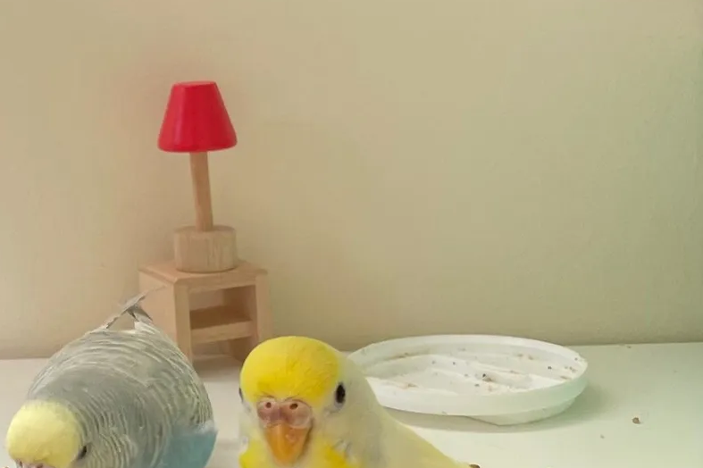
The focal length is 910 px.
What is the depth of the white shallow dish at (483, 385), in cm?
36.1
